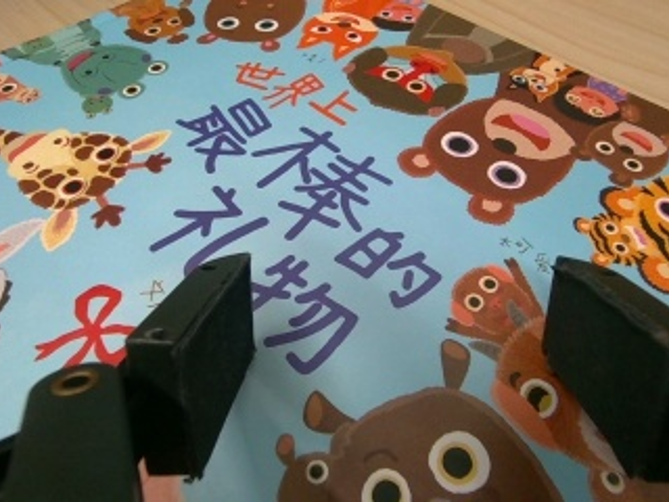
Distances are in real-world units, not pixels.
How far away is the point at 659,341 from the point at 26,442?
78 mm

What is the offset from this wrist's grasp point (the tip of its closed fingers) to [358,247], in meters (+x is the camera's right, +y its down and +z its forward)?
(-0.007, -0.007, 0.008)

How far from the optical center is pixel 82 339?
0.355ft

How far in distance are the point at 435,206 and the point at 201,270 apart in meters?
0.070

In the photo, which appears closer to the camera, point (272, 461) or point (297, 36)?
point (272, 461)

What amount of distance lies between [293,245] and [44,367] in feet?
0.208

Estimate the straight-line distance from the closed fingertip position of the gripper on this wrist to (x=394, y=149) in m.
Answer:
0.048

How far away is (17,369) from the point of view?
0.104 metres

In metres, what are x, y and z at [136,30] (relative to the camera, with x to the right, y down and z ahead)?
(-0.079, -0.089, 0.185)

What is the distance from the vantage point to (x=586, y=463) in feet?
0.289

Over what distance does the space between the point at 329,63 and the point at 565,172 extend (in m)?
0.092

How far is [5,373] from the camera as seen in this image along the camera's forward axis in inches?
4.10

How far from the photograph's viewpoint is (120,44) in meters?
0.179

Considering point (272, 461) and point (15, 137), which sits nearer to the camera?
point (272, 461)

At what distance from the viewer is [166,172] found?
139 mm

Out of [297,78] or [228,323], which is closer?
[228,323]

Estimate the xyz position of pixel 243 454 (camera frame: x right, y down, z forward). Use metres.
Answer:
(-0.018, 0.041, 0.092)

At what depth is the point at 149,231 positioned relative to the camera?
0.413 feet

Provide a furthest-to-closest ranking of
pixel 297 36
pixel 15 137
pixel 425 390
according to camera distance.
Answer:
pixel 297 36 > pixel 15 137 > pixel 425 390

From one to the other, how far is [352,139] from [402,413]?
0.086 metres

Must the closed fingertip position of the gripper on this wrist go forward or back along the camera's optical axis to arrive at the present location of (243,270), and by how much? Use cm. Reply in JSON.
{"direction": "back", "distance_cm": 2.6}

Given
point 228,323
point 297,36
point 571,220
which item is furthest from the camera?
point 297,36

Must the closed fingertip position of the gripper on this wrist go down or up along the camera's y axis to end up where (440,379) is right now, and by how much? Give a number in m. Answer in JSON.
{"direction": "down", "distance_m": 0.022}

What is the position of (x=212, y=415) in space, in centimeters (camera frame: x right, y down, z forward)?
(-1.9, 2.6, 7.2)

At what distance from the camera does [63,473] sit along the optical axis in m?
0.046

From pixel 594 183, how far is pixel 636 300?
7.4 centimetres

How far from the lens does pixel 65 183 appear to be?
0.450ft
